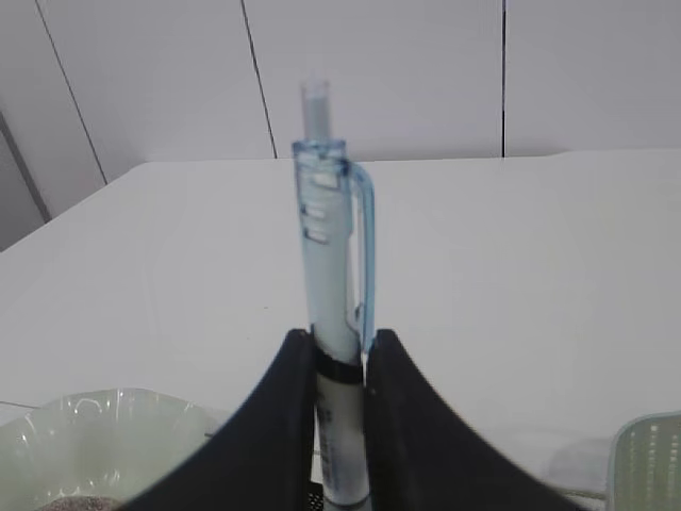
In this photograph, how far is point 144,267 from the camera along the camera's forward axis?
67.5 cm

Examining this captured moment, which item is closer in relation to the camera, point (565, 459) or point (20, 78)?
point (565, 459)

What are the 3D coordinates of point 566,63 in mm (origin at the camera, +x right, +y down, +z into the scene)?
(310, -238, 728)

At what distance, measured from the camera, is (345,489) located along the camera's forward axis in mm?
126

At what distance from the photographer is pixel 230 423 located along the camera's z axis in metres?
0.081

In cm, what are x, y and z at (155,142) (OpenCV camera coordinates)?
(-36.4, -18.1, 102.3)

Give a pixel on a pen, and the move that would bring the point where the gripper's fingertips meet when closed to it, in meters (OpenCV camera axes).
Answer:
(332, 320), offset (-0.001, -0.007, -0.010)

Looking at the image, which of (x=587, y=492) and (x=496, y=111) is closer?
(x=587, y=492)

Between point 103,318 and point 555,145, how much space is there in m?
0.663

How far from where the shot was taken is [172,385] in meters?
0.472

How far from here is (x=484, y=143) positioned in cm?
82.1

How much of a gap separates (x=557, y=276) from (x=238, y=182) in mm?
545

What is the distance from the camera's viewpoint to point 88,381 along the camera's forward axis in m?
0.496

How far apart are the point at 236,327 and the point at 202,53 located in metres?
0.552

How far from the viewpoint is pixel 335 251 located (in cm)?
10.7

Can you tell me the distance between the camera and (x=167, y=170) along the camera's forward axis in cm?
99.1

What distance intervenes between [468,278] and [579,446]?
0.215 m

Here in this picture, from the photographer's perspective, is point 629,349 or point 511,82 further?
point 511,82
